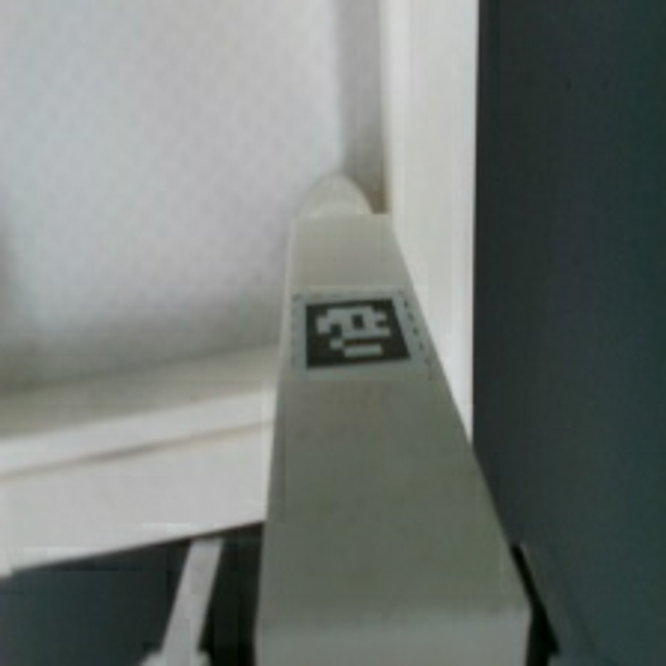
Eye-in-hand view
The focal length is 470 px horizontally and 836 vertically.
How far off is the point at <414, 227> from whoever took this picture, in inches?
6.2 in
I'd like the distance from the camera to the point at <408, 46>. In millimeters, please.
146 mm
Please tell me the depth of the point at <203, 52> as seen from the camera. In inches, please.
6.6 in
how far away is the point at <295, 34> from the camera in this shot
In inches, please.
6.6 in
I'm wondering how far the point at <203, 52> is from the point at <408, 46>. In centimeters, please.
7.3 cm
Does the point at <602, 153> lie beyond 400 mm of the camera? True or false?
false
